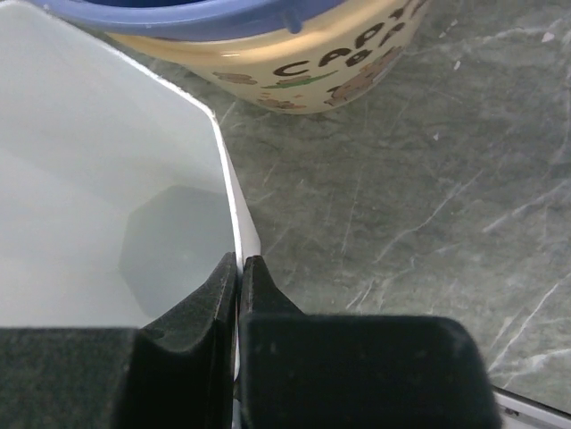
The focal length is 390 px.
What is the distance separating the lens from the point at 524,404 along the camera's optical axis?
38.0 cm

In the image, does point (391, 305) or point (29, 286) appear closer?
point (29, 286)

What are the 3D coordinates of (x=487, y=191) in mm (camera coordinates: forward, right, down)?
(371, 187, -21)

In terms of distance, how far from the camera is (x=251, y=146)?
16.10 inches

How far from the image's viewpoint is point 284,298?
97mm

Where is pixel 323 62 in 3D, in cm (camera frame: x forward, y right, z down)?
(20.9, 2.0, -8.2)

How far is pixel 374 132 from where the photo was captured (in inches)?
15.16

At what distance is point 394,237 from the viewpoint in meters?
0.390

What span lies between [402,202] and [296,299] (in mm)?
148

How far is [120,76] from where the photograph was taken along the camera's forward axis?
0.574ft

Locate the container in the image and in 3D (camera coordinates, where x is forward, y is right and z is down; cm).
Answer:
(10, 179), at (22.2, -16.7, -2.1)

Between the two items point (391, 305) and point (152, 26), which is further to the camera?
point (391, 305)

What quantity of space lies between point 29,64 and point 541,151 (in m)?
0.396

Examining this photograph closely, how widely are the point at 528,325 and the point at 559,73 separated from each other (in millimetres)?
229

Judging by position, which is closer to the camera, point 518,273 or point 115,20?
point 115,20

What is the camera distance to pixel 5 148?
0.208m

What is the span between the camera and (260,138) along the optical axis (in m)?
0.407

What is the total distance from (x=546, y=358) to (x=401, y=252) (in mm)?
162
